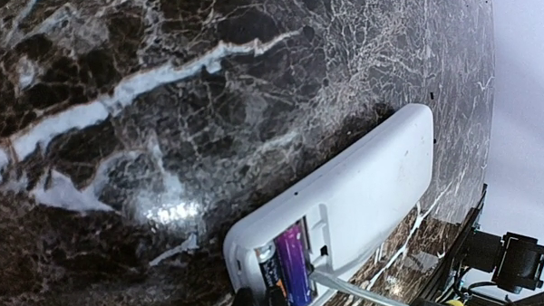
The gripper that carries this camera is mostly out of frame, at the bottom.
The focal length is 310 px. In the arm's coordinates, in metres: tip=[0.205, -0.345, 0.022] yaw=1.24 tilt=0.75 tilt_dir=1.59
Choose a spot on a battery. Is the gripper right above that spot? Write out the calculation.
Battery: at (289, 242)
Going straight down, the gripper lands at: (236, 282)
Offset right in the image ≈ 0.011 m
Offset up in the image ≈ 0.020 m
Image right, in the arm's axes = (cos(yaw), sin(yaw)) = (cos(1.24), sin(1.24)) = (0.325, 0.946)
Image up, in the arm's axes = (-sin(yaw), cos(yaw)) = (-0.946, 0.325)
Move = offset right * image right + offset up * image up = 0.011 * (0.325, 0.946) + 0.020 * (-0.946, 0.325) = (-0.015, 0.017) m
New position = tip + move = (0.205, -0.345) + (-0.015, 0.017) = (0.190, -0.328) m
Length of the move = sqrt((-0.015)^2 + 0.017^2) = 0.023 m
Lined up (within 0.02 m)? 0.023 >= 0.02, so no
